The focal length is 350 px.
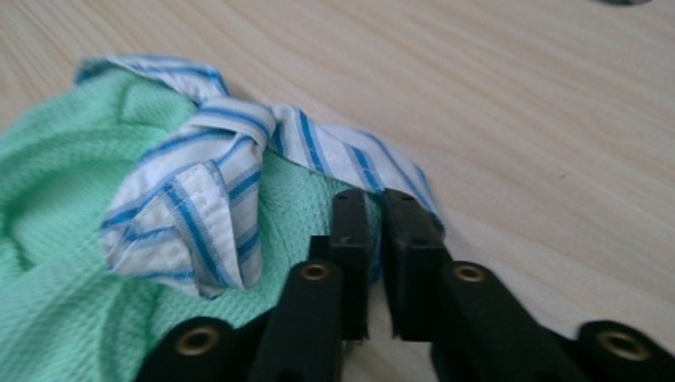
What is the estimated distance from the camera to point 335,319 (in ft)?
0.188

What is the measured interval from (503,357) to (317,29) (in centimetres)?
16.4

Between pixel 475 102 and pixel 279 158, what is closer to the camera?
pixel 279 158

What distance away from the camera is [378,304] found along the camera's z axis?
0.102 meters

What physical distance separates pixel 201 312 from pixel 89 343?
0.087 feet

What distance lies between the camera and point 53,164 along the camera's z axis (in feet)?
0.385

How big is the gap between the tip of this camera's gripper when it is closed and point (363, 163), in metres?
0.016

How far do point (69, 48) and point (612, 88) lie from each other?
25.8 cm

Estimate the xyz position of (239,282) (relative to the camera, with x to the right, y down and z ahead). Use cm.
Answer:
(-2.6, 2.5, 9.3)

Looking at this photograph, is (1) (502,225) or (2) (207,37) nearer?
(1) (502,225)

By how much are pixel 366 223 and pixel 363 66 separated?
10.2 cm

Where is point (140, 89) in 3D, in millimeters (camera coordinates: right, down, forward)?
(-76, -39, 133)

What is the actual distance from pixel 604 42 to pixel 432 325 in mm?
167

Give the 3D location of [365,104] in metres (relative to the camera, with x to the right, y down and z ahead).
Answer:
(0.012, -0.038, 0.151)

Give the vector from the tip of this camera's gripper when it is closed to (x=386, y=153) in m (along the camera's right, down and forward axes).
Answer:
(0.009, -0.020, 0.011)

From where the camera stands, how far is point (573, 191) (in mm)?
130

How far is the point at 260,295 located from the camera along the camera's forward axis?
0.097 m

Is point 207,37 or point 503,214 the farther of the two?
point 207,37

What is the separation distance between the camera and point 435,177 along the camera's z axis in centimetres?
13.5

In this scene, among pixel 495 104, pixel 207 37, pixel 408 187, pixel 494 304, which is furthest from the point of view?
pixel 207 37

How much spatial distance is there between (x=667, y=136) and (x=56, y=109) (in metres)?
0.237

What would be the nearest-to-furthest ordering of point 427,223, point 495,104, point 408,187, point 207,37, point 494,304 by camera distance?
point 494,304, point 427,223, point 408,187, point 495,104, point 207,37

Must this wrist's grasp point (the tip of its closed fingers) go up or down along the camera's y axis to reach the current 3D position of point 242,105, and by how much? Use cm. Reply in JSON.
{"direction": "up", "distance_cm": 3.6}

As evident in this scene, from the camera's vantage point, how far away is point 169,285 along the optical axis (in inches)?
3.62

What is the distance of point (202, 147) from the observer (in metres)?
0.100

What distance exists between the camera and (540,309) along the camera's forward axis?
11.3cm

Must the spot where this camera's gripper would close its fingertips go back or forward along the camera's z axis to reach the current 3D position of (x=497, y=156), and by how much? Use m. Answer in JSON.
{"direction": "forward", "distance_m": 0.025}
